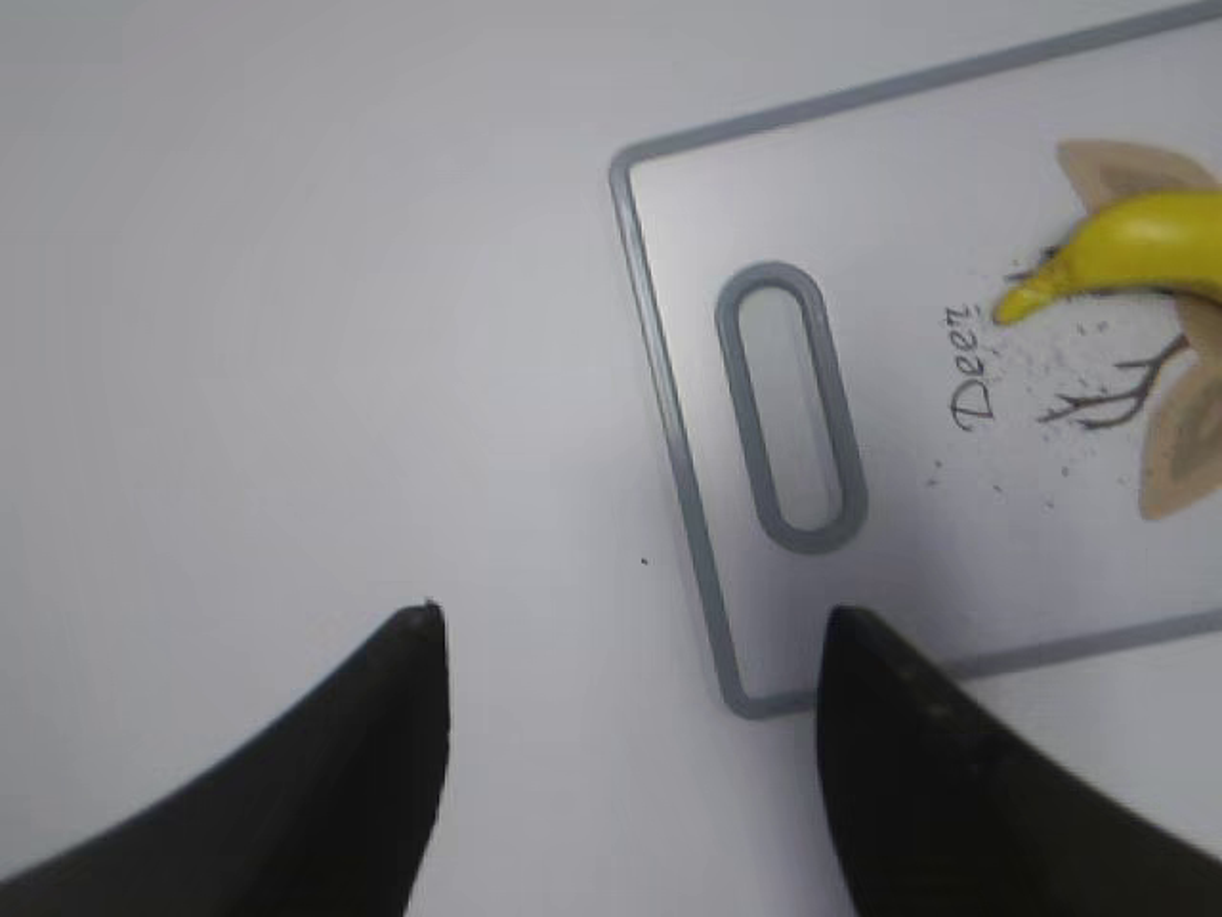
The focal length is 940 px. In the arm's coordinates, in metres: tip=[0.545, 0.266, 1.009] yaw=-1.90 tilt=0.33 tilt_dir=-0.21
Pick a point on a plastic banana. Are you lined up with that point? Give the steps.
Plastic banana: pixel (1152, 239)
Going straight down, the gripper lands at: (647, 503)
Error right in the picture ~ 0.155 m
Error up in the picture ~ 0.088 m
Picture right, in the arm's axes = (cos(yaw), sin(yaw)) = (cos(-1.90), sin(-1.90)) = (-0.323, -0.946)
Picture up, in the arm's axes = (-sin(yaw), cos(yaw)) = (0.946, -0.323)
Move = error right * picture right + error up * picture up = 0.155 * (-0.323, -0.946) + 0.088 * (0.946, -0.323) = (0.033, -0.175) m
New position = tip + move = (0.545, 0.266) + (0.033, -0.175) = (0.578, 0.091) m
Length of the move = sqrt(0.033**2 + (-0.175)**2) = 0.178 m
Lined up (within 0.02 m)? 0.178 >= 0.02, so no
